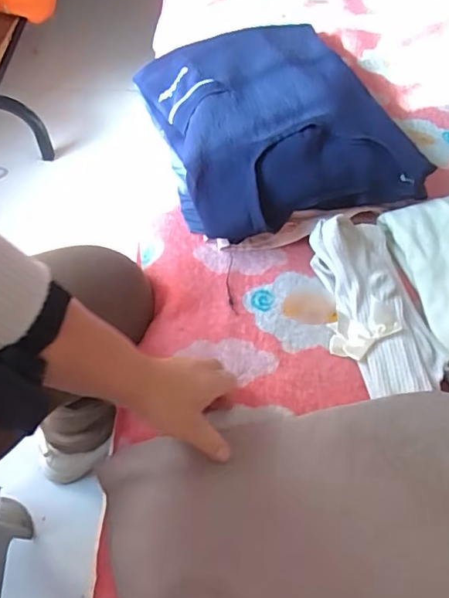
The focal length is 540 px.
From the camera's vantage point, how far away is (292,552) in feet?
1.566

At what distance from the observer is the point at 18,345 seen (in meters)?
0.371

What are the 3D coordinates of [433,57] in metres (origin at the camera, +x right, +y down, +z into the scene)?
(0.346, -0.401, 0.891)

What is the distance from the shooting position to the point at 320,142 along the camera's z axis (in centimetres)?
67.5

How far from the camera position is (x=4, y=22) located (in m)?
1.201

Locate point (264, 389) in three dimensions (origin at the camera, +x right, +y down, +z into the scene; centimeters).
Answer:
(4.2, 9.5, 58.1)

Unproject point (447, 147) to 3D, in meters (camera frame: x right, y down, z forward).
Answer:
(0.327, -0.224, 0.800)

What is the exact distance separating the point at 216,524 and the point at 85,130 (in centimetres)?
102.9

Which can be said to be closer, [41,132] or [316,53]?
[316,53]

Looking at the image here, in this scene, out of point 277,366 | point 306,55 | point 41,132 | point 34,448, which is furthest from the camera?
point 41,132

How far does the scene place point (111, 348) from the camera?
16.87 inches

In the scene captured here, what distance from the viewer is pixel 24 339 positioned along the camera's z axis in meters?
0.372

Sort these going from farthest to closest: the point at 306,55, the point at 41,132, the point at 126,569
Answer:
the point at 41,132 > the point at 306,55 > the point at 126,569

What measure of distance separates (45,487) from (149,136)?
2.591 feet

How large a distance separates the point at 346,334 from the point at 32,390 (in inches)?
14.19

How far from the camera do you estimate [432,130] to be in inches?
31.82

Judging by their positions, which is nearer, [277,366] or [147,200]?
[277,366]

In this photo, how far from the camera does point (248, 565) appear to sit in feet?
1.547

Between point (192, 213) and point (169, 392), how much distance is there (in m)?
0.280

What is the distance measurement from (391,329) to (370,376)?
58 millimetres

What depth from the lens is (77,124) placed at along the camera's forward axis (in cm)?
125.4

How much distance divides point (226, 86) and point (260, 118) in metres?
0.072

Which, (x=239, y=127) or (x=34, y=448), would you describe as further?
(x=34, y=448)
